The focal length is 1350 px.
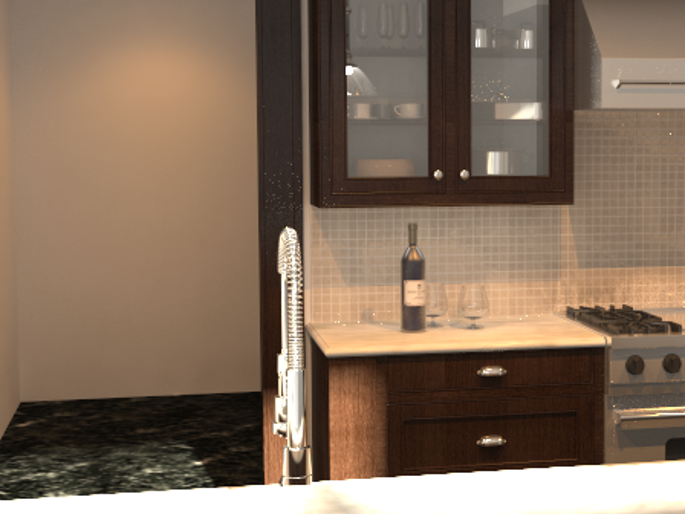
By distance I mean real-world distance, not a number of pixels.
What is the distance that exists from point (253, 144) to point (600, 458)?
14.3 feet

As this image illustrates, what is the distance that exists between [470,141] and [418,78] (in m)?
0.28

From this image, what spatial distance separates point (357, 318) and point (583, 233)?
36.1 inches

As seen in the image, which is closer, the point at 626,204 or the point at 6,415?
the point at 626,204

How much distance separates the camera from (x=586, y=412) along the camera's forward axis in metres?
4.49

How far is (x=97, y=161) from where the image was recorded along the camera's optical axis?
828cm

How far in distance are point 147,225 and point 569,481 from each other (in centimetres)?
665

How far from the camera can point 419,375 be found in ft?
14.4

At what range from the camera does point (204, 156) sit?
8358mm

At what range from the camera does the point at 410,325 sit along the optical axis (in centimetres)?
463

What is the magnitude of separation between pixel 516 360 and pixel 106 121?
4.47 metres

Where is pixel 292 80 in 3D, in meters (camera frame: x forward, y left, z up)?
(4.85, 0.17, 0.63)

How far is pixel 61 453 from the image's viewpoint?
22.8 ft

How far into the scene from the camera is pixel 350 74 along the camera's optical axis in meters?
4.60

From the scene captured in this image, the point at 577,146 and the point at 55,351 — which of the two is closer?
the point at 577,146

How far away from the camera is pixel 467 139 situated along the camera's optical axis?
15.3 ft

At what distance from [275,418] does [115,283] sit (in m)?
6.25

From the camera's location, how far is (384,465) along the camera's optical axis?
4.41 meters

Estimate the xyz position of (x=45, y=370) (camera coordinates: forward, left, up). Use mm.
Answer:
(8348, 1776, -683)

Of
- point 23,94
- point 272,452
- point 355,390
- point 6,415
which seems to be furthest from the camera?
point 23,94

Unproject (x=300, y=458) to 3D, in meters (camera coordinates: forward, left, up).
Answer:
(2.05, 0.06, -0.30)

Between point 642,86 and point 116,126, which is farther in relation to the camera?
point 116,126

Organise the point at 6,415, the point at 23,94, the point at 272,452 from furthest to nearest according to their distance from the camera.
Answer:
the point at 23,94 → the point at 6,415 → the point at 272,452
